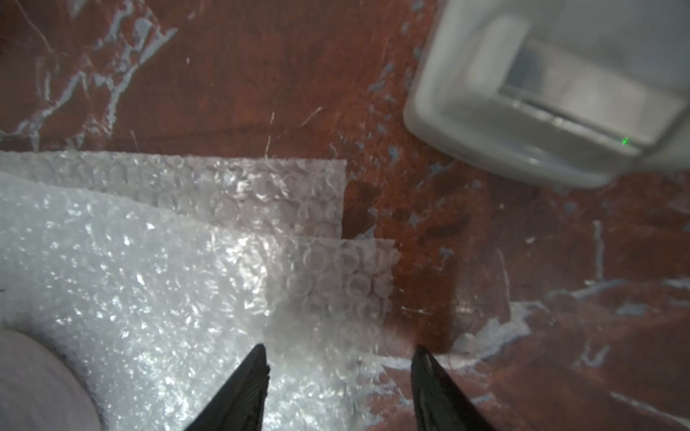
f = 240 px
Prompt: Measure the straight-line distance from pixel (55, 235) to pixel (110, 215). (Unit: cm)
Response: The distance is about 4.0 cm.

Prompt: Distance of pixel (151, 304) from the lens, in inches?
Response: I'd say 4.7 in.

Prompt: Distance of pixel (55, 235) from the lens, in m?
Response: It's 0.125 m away.

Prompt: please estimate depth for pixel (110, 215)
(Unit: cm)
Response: I'd say 11.4 cm.

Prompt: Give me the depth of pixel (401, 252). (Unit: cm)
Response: About 9.4 cm from the camera.

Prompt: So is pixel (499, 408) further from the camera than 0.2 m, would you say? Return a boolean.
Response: False

